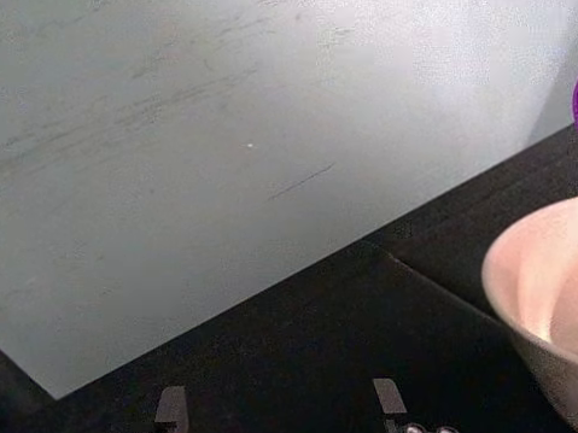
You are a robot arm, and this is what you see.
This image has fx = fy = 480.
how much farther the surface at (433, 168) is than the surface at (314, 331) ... 48 centimeters.
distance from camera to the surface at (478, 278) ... 36 centimeters.
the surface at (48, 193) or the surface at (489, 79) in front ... The surface at (48, 193).
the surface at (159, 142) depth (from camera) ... 65 centimeters.
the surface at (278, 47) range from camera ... 67 centimeters.
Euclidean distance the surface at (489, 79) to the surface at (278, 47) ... 39 centimeters.
